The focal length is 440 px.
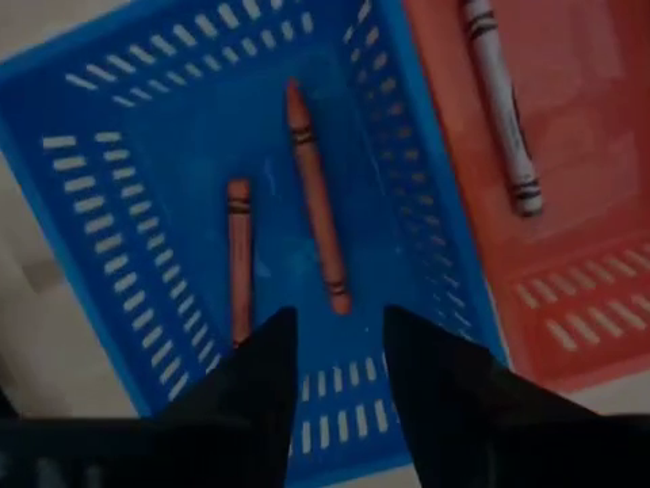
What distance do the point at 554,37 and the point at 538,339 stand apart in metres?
0.11

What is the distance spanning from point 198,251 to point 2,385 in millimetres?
128

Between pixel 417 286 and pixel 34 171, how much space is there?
0.14 metres

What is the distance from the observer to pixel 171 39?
130 mm

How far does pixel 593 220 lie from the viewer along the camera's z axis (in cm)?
18.4

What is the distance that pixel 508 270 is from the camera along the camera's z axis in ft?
0.62

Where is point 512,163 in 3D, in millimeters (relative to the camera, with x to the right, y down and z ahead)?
(73, -31, 173)

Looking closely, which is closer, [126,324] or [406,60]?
[406,60]

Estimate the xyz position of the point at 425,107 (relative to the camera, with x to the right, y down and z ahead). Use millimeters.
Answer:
(26, -36, 117)

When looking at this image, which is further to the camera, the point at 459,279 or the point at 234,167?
the point at 234,167

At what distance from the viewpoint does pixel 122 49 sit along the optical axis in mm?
124

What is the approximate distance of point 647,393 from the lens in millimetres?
214

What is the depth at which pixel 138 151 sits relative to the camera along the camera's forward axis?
0.569 ft

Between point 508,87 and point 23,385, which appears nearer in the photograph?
point 508,87

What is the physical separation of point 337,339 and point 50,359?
0.14m

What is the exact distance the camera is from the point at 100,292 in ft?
0.46

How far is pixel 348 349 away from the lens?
0.20 metres
